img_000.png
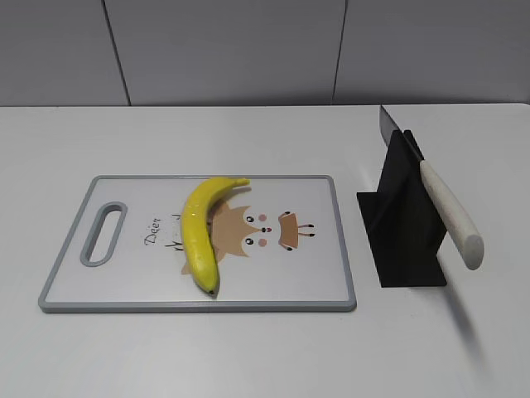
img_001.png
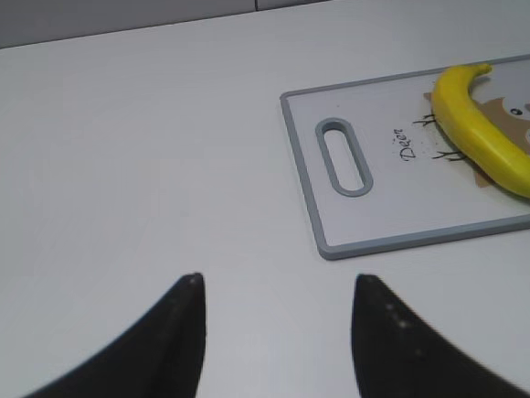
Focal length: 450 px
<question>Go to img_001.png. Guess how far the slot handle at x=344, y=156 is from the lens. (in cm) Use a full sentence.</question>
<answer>The distance from the camera to the slot handle at x=344, y=156 is 46.0 cm.</answer>
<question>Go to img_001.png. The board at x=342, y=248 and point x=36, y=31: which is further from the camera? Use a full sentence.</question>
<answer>Ranking the board at x=342, y=248 and point x=36, y=31 by depth, the farther comes out as point x=36, y=31.</answer>
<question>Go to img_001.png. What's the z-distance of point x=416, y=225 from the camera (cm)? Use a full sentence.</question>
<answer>Measured from the camera, point x=416, y=225 is 39.4 cm away.</answer>
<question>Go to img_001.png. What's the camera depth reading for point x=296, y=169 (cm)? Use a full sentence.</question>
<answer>The distance from the camera to point x=296, y=169 is 45.6 cm.</answer>
